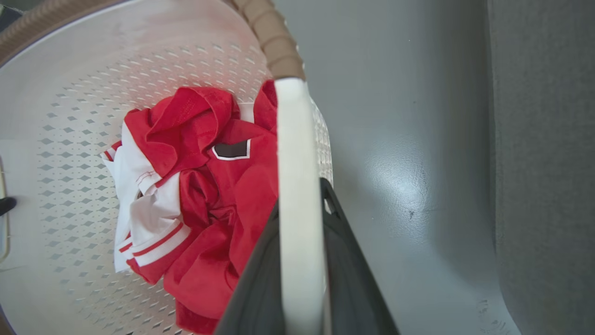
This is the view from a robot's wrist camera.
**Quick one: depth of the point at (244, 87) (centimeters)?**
Maybe 18.8 centimeters.

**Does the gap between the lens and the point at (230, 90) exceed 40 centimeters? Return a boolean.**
false

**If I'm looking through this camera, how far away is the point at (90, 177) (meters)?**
I'd estimate 0.226 meters.

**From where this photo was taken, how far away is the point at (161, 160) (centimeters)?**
Roughly 20.5 centimeters.

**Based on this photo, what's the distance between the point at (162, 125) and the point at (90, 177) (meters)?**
Somewhere around 0.109 meters.

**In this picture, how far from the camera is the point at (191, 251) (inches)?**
I'd estimate 6.9 inches.

